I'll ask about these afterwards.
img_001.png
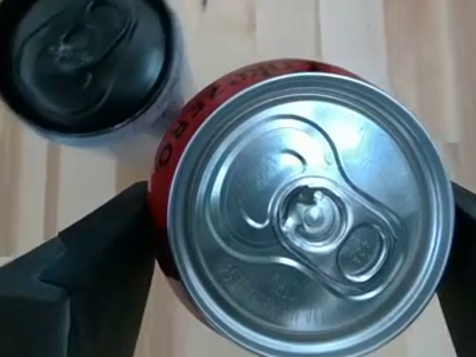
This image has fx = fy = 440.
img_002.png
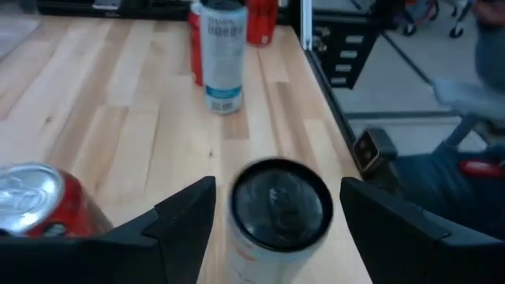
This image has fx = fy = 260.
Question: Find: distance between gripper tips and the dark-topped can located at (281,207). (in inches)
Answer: 1.0

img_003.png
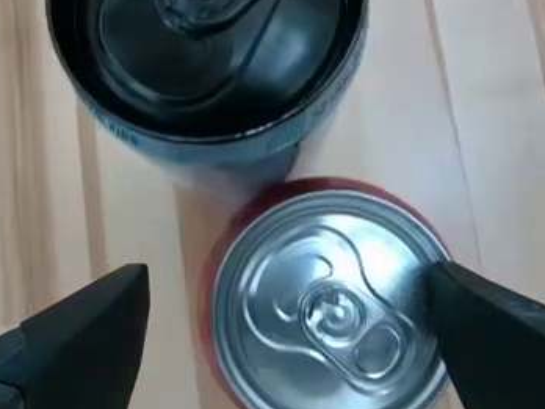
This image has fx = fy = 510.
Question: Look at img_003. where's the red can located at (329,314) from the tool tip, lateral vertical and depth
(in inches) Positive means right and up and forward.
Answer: (0.3, -0.2, -0.1)

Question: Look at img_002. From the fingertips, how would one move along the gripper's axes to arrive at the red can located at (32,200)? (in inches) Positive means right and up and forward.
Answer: (-5.7, -1.1, 1.4)

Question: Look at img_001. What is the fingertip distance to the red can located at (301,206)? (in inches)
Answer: 1.1

